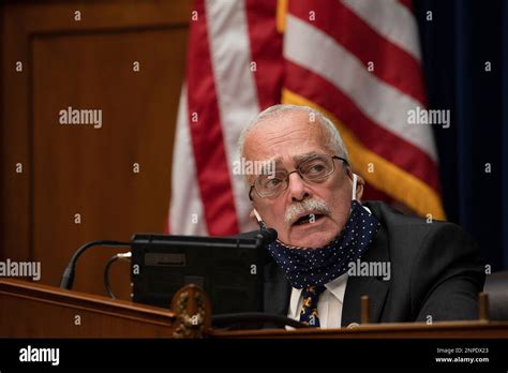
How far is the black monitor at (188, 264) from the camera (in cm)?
357.2
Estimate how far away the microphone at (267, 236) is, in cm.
372.1
